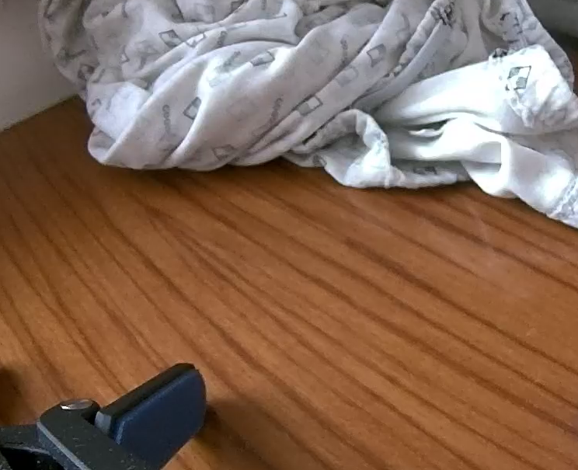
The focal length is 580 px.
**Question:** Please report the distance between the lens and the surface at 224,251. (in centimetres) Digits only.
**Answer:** 20.4

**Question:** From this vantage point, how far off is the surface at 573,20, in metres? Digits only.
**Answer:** 0.331

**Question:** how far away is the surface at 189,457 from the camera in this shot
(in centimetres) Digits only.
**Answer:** 14.0

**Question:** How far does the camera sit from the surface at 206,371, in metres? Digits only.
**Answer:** 0.163

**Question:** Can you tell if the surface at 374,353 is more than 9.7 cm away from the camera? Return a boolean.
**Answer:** true

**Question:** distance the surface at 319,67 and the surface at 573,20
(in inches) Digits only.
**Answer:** 8.9

